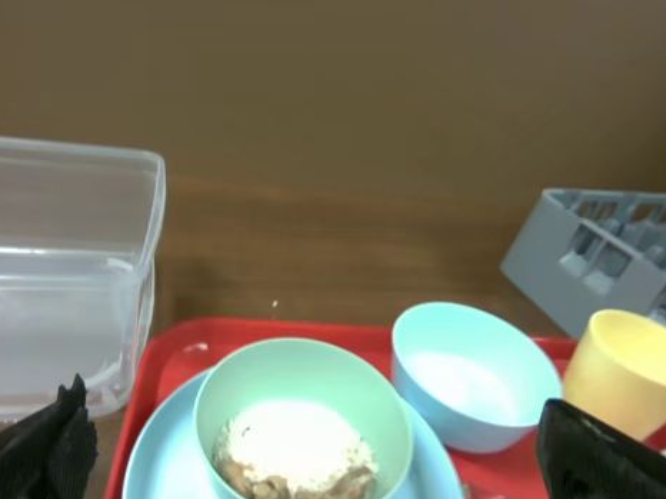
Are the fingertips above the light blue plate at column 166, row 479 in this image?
Yes.
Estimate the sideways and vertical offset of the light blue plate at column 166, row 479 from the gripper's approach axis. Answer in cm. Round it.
Left by 8 centimeters / down by 15 centimeters.
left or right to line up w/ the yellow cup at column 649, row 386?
Right.
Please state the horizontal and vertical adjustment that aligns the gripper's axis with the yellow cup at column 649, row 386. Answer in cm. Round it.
Right by 21 centimeters / down by 12 centimeters.
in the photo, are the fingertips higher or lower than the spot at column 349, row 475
Higher.
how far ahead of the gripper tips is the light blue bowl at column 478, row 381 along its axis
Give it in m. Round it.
0.22 meters.
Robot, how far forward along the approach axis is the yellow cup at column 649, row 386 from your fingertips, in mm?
149 millimeters.
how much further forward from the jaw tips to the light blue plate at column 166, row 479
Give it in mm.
106 millimeters.
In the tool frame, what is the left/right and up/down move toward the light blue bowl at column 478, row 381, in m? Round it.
Right by 0.13 meters / down by 0.18 meters.
